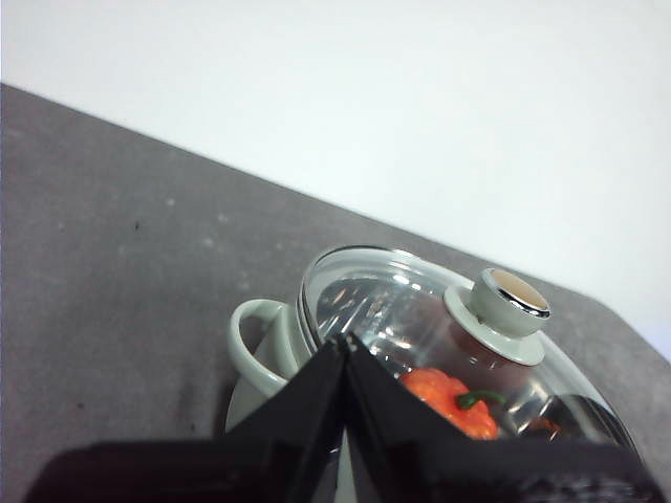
The lid — how far ahead of the fingertips along the approach axis?

Around 24.7 cm

For the lid, what's the left/right correction for the gripper?

Right by 6.6 cm

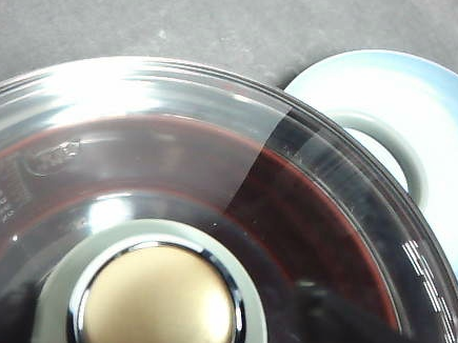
The blue plate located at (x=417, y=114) — how far ahead of the fingertips along the approach axis?

Around 26.4 cm

For the blue plate, what's the left/right correction for the gripper?

Right by 19.7 cm

